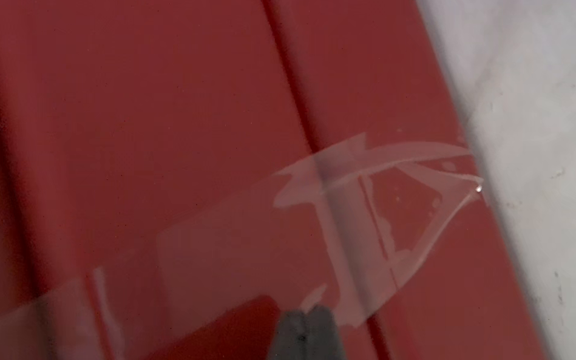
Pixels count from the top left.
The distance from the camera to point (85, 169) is 9.4 cm.
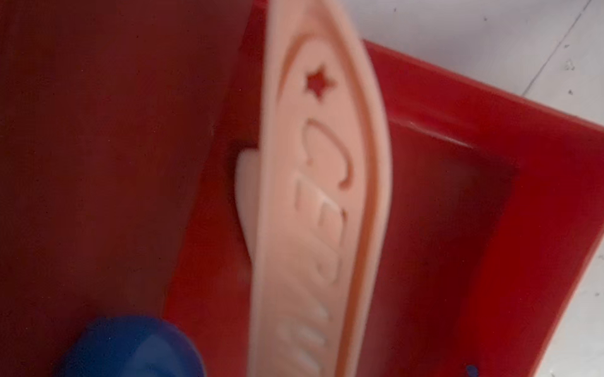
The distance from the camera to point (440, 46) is 18.9 cm.
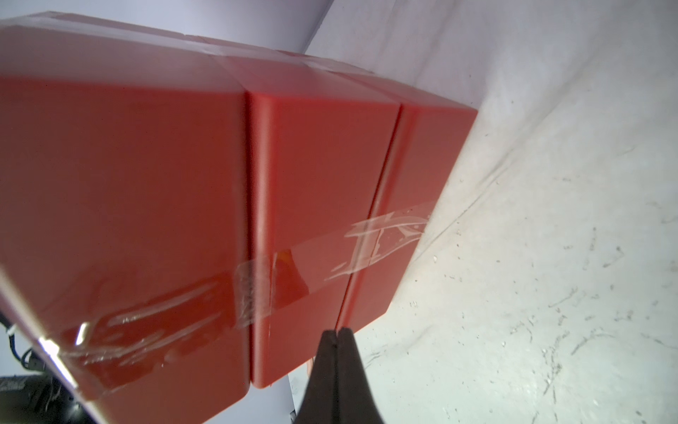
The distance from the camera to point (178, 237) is 8.3 cm.
